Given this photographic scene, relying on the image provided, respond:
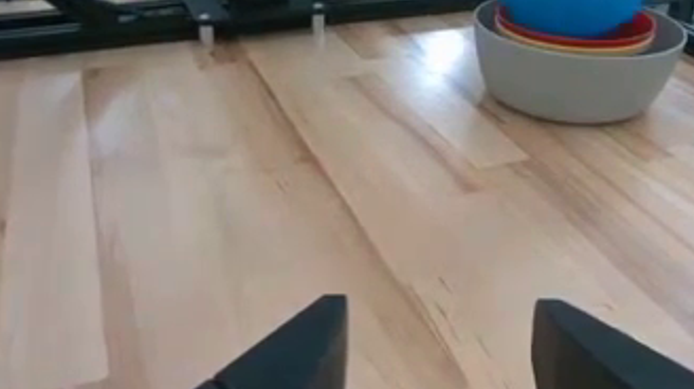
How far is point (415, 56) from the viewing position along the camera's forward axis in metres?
0.620

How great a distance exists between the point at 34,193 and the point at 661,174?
0.391 metres

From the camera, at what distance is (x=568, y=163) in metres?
0.450

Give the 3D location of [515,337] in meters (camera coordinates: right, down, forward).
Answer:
(0.078, 0.066, 0.313)

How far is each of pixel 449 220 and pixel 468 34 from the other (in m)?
0.328

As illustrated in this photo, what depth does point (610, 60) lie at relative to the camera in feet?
1.505

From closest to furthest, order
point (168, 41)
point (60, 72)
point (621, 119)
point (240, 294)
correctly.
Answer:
point (240, 294) < point (621, 119) < point (60, 72) < point (168, 41)

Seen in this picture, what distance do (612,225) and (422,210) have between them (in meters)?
0.111

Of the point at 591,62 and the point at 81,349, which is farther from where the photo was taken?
the point at 591,62

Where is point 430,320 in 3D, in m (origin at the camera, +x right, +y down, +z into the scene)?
(0.040, 0.060, 0.324)

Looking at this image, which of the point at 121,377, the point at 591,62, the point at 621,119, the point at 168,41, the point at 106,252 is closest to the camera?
the point at 121,377

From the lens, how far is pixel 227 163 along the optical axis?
1.484 feet

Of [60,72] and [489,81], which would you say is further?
[60,72]

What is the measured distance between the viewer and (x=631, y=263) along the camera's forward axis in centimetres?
35.8

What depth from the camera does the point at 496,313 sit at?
1.068 feet

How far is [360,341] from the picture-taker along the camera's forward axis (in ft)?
1.023

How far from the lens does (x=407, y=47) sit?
2.087ft

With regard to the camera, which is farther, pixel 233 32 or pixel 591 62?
pixel 233 32

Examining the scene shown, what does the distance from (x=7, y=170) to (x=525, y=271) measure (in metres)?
0.324

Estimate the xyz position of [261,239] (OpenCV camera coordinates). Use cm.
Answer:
(-4.6, 2.5, 38.0)

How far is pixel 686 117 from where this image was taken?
20.13 inches

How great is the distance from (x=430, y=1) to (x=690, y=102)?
0.964 ft

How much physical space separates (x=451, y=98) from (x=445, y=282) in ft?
0.750
